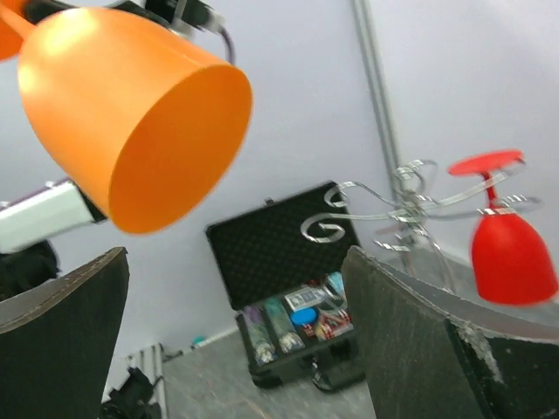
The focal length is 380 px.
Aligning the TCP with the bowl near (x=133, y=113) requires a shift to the left.
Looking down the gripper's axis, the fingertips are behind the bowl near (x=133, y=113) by 3cm.
